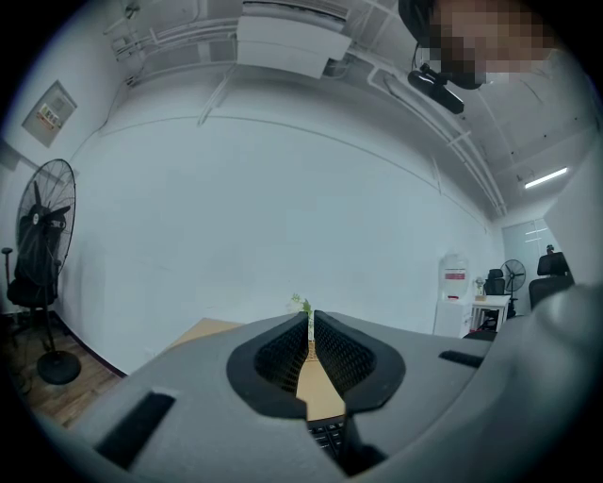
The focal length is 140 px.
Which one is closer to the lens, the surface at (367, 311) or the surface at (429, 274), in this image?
The surface at (367, 311)
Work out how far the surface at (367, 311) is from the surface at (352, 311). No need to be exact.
12 cm
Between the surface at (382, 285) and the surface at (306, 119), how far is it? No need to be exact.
142 cm
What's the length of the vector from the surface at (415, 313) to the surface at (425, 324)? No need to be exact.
23 cm
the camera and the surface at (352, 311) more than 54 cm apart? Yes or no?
Yes
